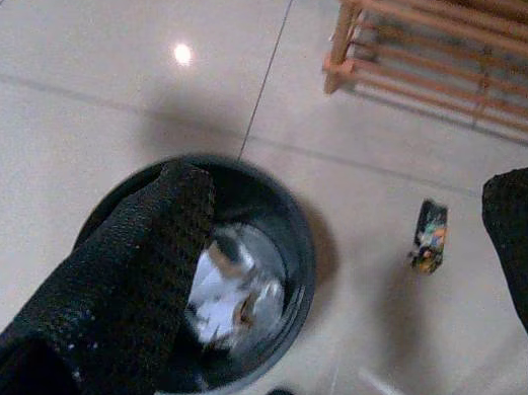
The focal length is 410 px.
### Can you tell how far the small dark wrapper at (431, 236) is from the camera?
66.8 cm

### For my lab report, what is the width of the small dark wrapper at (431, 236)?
4.8 cm

